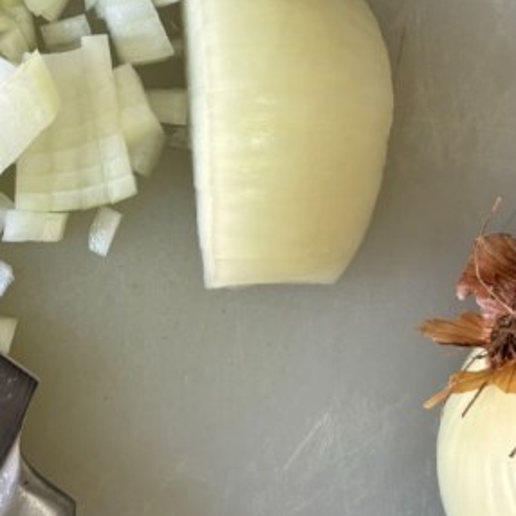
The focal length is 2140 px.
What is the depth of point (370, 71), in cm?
43.4
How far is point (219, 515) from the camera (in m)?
0.450
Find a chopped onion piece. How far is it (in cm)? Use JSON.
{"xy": [78, 138], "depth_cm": 44.7}
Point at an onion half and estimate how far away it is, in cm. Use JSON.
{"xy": [282, 109], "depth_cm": 42.3}
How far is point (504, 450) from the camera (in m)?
0.413
